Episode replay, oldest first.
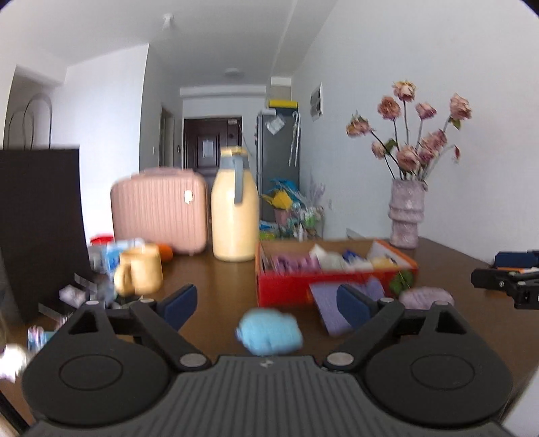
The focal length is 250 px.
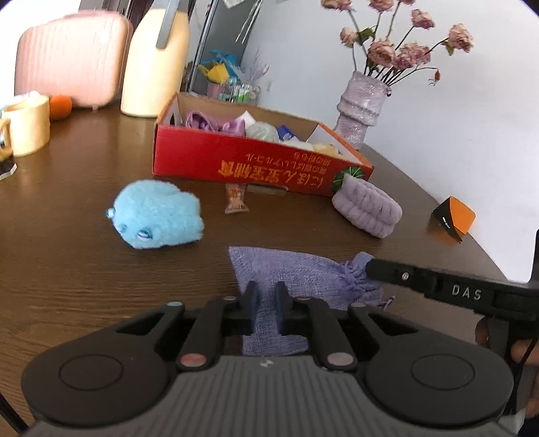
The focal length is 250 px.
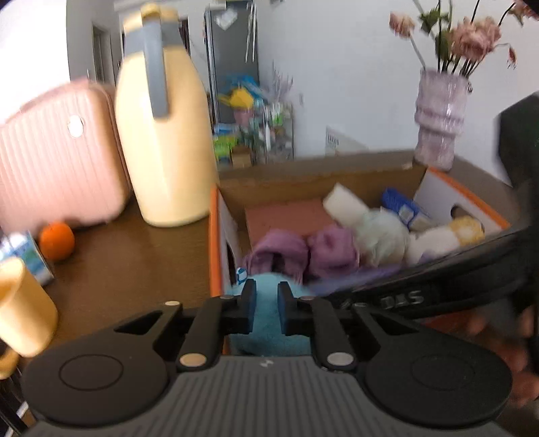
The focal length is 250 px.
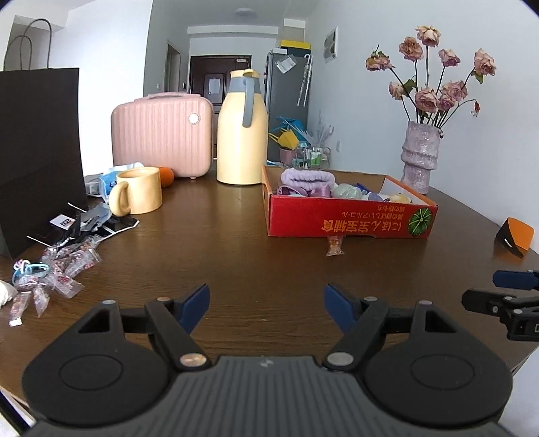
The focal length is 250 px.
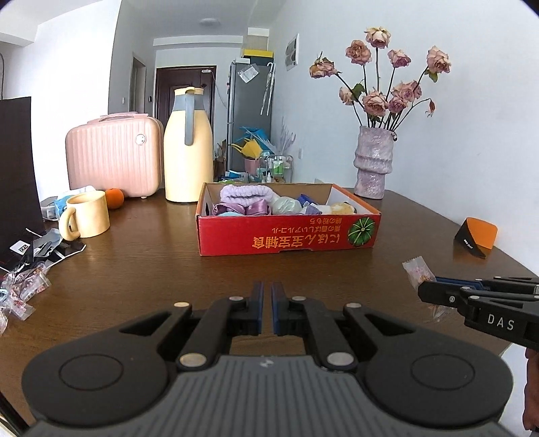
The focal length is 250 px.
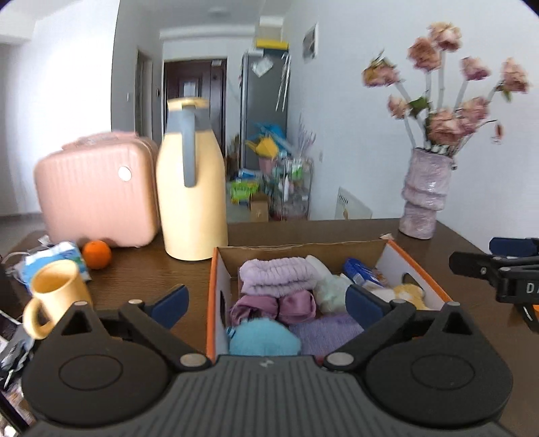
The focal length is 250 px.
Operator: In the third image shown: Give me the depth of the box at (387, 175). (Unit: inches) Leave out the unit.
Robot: 13.0
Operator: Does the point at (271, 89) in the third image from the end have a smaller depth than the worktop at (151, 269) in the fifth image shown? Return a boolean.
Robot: False
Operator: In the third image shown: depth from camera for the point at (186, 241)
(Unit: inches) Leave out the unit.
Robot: 12.8
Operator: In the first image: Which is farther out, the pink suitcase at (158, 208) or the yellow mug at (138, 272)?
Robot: pink suitcase
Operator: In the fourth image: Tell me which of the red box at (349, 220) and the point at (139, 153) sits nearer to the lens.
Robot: red box at (349, 220)
